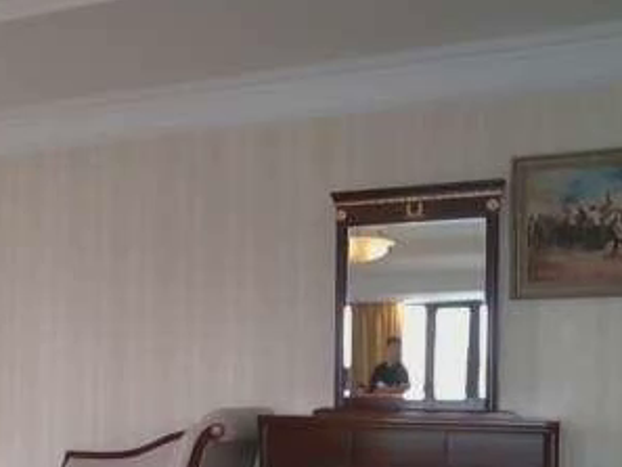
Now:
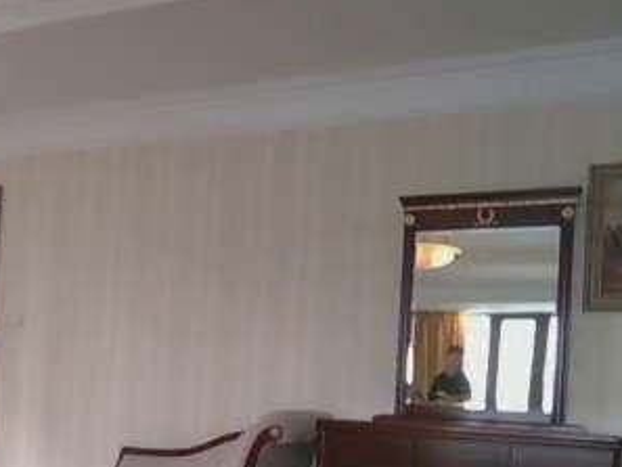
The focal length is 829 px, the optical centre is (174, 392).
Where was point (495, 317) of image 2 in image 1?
[429, 306]
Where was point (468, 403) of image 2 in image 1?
[407, 393]
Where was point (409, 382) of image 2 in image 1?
[348, 374]
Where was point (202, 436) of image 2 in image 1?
[145, 437]
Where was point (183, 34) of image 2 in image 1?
[110, 36]
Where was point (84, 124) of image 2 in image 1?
[15, 127]
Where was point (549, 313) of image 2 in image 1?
[480, 301]
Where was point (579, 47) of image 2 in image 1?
[496, 43]
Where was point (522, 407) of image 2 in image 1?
[459, 395]
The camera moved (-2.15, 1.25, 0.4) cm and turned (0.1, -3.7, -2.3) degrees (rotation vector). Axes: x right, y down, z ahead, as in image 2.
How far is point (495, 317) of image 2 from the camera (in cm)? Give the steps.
In image 1: (429, 306)
Lens distortion: small
With the camera's turn undone = (429, 306) rotated by (-0.1, 3.7, 2.3) degrees = (492, 317)
Shift in x = 492 - 495 = -3 px, too small to triangulate
Depth ≈ 348.7 cm
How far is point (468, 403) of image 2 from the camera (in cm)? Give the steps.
In image 1: (407, 393)
Lens distortion: small
With the camera's turn undone = (407, 393) rotated by (-0.1, 3.7, 2.3) degrees = (466, 405)
Shift in x = 466 - 468 = -2 px, too small to triangulate
Depth ≈ 353.6 cm
